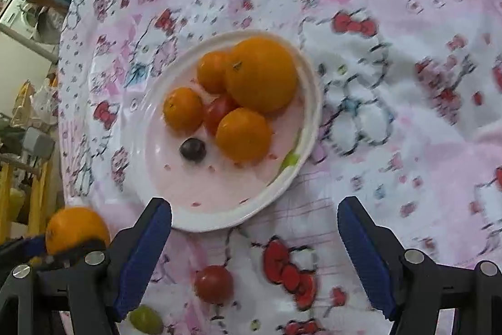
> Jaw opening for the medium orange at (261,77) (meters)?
About 0.057 m
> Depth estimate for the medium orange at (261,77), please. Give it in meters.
About 0.211 m
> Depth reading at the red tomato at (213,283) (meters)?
About 0.193 m
